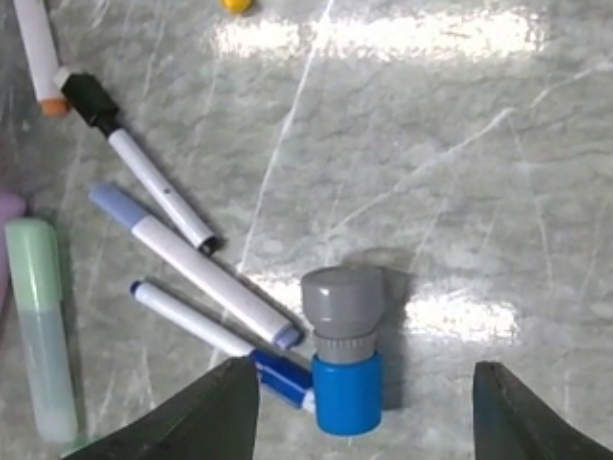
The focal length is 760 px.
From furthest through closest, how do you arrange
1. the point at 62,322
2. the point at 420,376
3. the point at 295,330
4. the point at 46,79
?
the point at 62,322 > the point at 46,79 > the point at 295,330 > the point at 420,376

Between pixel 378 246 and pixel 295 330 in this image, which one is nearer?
pixel 378 246

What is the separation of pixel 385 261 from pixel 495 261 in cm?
4.6

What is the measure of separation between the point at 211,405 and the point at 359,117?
206 millimetres

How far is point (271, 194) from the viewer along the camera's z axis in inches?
13.03

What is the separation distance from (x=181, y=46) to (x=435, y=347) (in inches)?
6.76

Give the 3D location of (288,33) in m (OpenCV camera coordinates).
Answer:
(-0.007, -0.080, 0.316)

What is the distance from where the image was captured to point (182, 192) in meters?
0.354

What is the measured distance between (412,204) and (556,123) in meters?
0.064

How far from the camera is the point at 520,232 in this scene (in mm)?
278

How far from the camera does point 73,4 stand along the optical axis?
37.0cm

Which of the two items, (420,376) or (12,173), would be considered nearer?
(420,376)

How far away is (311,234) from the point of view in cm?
32.4

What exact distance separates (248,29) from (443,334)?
0.494ft

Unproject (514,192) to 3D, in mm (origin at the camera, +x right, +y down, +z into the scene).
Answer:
(78, -14, 277)

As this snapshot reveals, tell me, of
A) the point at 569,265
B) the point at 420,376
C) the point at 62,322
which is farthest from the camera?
the point at 62,322

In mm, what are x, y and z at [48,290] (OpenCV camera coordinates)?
(-127, 31, 390)

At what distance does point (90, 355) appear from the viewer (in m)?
0.400

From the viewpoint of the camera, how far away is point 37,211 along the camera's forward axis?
1.324 feet

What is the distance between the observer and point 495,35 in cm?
27.4

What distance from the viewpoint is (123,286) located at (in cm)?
38.2

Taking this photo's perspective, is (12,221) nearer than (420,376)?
No

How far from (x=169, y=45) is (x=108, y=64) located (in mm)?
37
